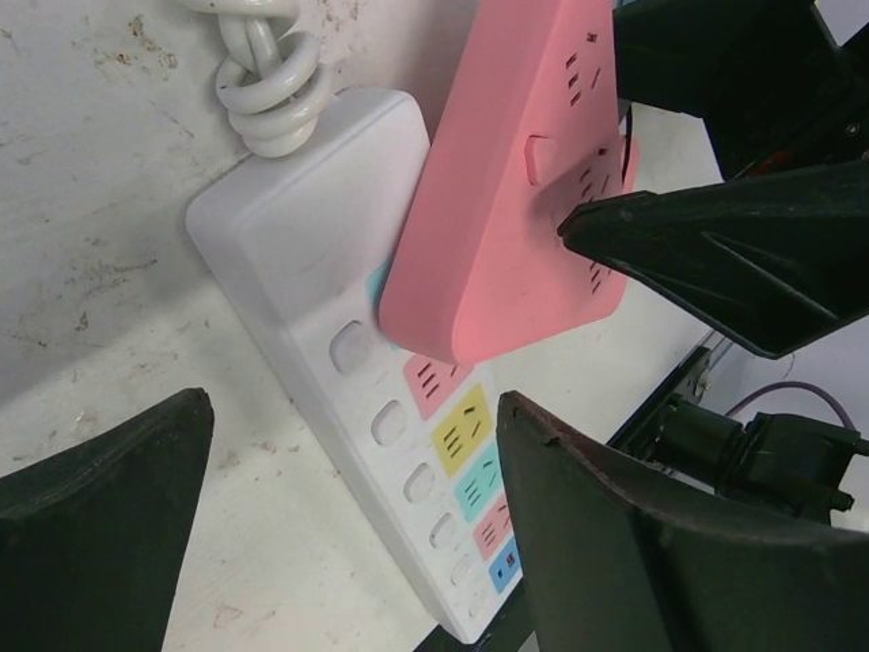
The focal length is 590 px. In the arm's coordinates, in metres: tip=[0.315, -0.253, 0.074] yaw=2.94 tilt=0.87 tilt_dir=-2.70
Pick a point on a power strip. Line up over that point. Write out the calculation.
Power strip: pixel (296, 223)
Going straight down, the gripper lands at: (220, 326)
Gap right in the image: about 0.011 m
Gap up in the image: about 0.038 m
Image right, in the arm's axes = (cos(yaw), sin(yaw)) = (cos(2.94), sin(2.94)) = (-0.980, 0.200)
Image up, in the arm's axes = (-sin(yaw), cos(yaw)) = (-0.200, -0.980)
Move = gap right * image right + gap up * image up = 0.011 * (-0.980, 0.200) + 0.038 * (-0.200, -0.980) = (-0.018, -0.035) m
Target = tip + move = (0.315, -0.253) + (-0.018, -0.035) = (0.297, -0.288) m
Distance to move = sqrt((-0.018)^2 + (-0.035)^2) = 0.039 m
Already lined up (within 0.02 m)? 0.039 >= 0.02, so no
